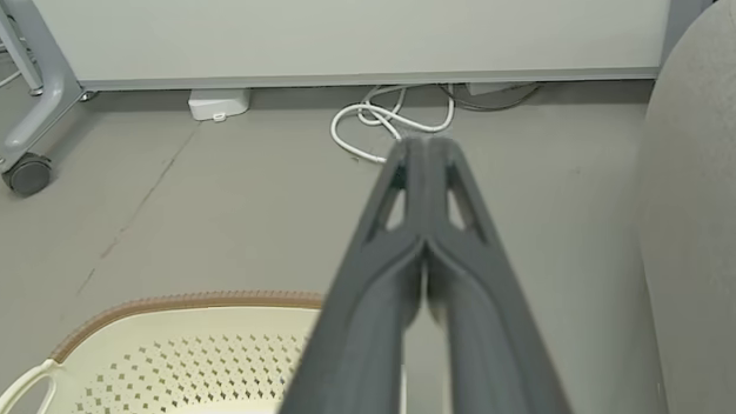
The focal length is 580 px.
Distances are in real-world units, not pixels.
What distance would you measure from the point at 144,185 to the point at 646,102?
75.4cm

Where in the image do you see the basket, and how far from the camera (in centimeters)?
(128,401), 56.4 centimeters

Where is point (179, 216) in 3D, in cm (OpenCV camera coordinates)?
(-25.3, 1.1, 81.3)

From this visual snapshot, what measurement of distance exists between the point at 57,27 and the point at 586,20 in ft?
2.562

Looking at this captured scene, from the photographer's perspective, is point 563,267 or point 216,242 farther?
point 216,242

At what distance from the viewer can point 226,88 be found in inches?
36.29

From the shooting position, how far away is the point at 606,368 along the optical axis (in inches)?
22.16

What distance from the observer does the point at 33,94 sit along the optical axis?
110.3 cm

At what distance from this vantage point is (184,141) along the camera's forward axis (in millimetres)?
930

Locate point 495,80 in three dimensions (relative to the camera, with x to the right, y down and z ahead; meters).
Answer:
(0.184, -0.183, 0.809)

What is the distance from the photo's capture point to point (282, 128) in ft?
2.989

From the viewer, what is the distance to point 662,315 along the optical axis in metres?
0.416

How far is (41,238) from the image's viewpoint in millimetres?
829

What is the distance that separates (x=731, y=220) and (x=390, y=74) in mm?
596

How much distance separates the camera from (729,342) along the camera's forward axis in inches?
11.52

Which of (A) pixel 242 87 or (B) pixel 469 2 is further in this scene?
(A) pixel 242 87

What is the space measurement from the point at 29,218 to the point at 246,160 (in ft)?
1.005
